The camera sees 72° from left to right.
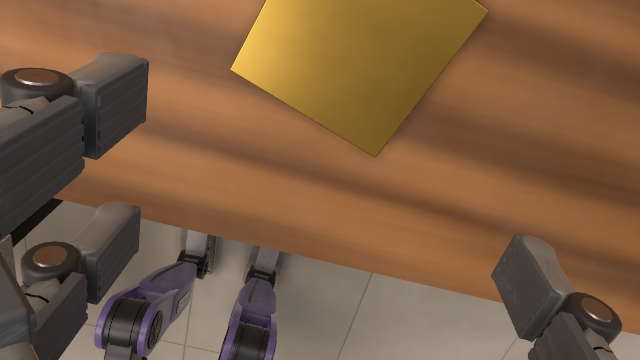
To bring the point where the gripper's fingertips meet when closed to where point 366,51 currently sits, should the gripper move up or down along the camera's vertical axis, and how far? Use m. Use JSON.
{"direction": "up", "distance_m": 0.073}

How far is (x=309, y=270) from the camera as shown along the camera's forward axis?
1281 millimetres

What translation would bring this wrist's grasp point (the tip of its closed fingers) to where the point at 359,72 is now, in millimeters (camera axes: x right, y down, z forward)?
(17, -64, 65)

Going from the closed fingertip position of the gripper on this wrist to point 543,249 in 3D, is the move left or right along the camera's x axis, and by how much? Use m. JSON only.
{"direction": "right", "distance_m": 0.070}

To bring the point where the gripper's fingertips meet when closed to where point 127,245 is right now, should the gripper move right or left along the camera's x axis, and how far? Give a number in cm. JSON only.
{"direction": "left", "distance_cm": 7.0}

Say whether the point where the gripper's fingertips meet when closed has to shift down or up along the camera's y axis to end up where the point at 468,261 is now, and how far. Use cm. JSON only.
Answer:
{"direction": "down", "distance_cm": 4.0}

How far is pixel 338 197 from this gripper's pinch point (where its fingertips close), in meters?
0.104

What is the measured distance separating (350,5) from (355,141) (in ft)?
0.225

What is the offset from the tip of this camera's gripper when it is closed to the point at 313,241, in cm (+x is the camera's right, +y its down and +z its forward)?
(-0.7, 2.8, 12.0)

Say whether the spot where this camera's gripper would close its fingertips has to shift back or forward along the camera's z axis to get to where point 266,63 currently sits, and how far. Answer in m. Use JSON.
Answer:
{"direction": "forward", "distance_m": 0.065}

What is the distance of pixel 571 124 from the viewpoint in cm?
22.8

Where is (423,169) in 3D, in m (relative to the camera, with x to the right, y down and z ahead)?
(0.058, -0.006, 0.246)

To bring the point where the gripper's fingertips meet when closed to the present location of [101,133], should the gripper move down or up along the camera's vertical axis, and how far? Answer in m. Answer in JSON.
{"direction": "up", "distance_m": 0.022}

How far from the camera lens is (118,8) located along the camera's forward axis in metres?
0.213

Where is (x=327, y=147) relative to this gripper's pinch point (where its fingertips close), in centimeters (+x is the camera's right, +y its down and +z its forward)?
(0.1, -2.8, 8.9)

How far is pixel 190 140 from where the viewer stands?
0.245 metres

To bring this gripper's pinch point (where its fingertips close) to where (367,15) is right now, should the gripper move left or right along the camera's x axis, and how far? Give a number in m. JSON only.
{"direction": "right", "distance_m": 0.019}

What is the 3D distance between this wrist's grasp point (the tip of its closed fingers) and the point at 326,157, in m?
0.095

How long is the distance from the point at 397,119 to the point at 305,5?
7.2 cm

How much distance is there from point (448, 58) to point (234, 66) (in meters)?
0.105
